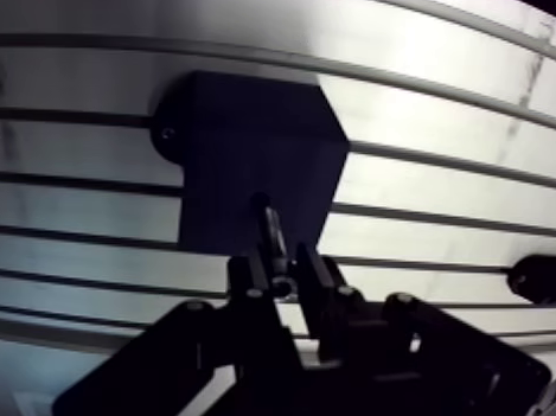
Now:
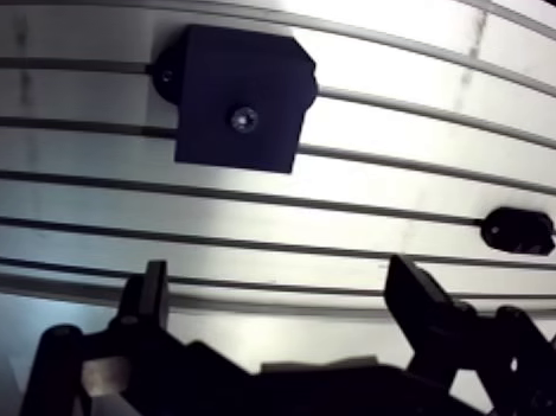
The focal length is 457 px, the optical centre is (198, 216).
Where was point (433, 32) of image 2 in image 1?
[482, 79]
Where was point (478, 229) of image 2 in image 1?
[505, 276]
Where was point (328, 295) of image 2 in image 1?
hidden
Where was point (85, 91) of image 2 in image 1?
[76, 146]
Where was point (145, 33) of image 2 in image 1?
[141, 81]
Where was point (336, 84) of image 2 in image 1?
[368, 138]
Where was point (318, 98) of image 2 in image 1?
[348, 156]
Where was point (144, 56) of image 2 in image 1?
[140, 107]
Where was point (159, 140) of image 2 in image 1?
[161, 198]
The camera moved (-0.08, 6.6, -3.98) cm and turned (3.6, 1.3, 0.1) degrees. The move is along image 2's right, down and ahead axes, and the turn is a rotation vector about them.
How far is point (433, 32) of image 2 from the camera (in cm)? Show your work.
Match in image 1: (482, 79)
Lens distortion: too large to triangulate
Depth ≈ 28.9 cm
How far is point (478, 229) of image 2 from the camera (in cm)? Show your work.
Match in image 1: (505, 276)
Lens distortion: too large to triangulate
Depth ≈ 39.6 cm
